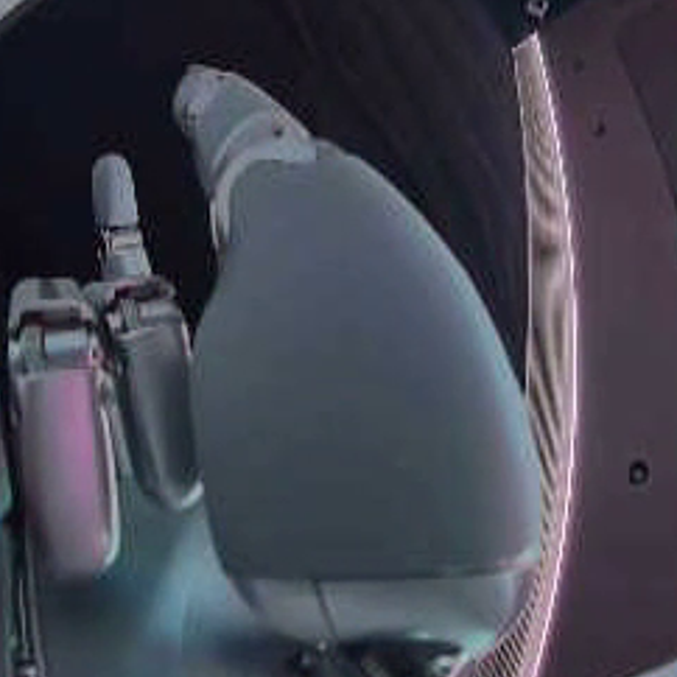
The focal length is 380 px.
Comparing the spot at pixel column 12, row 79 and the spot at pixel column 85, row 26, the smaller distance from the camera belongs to the spot at pixel column 12, row 79.
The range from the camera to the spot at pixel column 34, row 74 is 166 millimeters.
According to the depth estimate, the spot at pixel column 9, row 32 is 142 millimeters from the camera.
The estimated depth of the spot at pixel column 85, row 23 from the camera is 191 millimeters.
